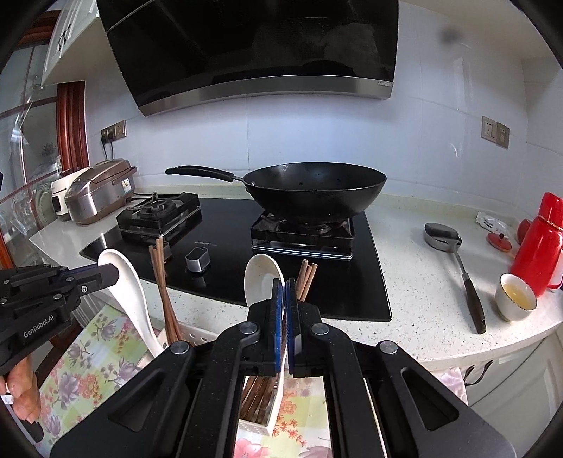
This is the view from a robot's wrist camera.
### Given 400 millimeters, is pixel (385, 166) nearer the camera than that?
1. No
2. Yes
1. No

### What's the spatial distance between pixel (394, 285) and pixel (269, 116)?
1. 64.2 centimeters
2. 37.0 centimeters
1. 64.2 centimeters

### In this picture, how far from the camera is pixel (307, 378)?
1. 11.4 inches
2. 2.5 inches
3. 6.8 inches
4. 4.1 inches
1. 11.4 inches

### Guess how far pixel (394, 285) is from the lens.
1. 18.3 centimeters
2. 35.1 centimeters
2. 35.1 centimeters

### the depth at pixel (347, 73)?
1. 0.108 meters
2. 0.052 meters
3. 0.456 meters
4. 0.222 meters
3. 0.456 meters

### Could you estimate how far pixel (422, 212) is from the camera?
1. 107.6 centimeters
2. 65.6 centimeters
2. 65.6 centimeters

